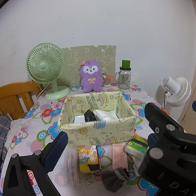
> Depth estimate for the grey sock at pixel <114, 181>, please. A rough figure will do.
137 millimeters
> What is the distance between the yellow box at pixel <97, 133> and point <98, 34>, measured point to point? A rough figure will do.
612 millimeters
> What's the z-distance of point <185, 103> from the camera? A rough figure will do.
911 millimeters
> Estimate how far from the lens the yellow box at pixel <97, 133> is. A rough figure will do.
224 millimeters
